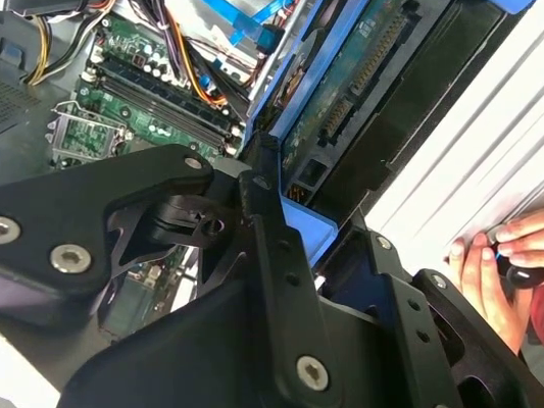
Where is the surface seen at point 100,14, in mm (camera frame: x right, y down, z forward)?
(-152, -168, 353)

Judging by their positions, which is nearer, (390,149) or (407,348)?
(407,348)

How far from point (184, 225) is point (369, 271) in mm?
54

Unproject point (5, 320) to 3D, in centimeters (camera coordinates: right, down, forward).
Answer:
(-4.3, 1.9, 6.6)

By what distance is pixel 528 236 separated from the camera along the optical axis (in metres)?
0.435

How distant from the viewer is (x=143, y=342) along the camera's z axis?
2.61 inches

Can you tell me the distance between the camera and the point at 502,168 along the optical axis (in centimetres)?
43.8

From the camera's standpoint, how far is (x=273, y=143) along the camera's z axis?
0.484ft

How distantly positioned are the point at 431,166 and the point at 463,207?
6.9cm

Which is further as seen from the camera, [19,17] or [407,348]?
[19,17]

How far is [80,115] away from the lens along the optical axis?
405 mm

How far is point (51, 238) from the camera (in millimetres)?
70

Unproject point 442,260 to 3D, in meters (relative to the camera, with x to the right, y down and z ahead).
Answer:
(0.213, 0.071, 0.504)

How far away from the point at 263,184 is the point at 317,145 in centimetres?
2.1

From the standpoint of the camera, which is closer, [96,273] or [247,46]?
[96,273]

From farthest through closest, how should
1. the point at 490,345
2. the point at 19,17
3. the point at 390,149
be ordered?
the point at 19,17
the point at 390,149
the point at 490,345

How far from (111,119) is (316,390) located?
398 millimetres

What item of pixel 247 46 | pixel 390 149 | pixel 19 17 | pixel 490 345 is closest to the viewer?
pixel 490 345

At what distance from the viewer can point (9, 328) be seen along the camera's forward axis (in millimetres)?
65

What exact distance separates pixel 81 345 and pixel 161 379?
17 millimetres

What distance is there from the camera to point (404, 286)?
102mm

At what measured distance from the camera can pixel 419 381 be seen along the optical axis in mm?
75

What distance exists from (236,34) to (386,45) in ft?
0.782
